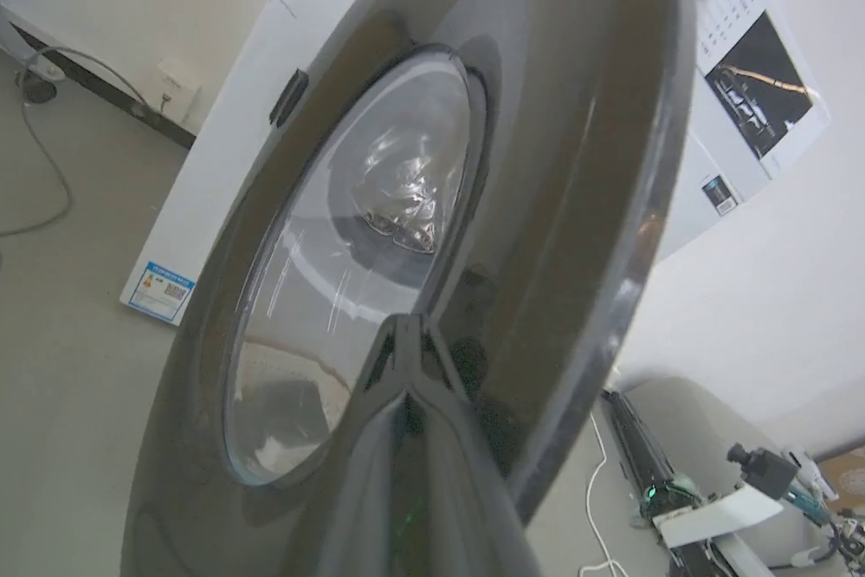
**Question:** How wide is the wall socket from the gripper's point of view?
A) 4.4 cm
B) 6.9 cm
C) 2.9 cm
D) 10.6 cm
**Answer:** D)

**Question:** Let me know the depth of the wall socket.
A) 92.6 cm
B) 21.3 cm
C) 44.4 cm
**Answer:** A)

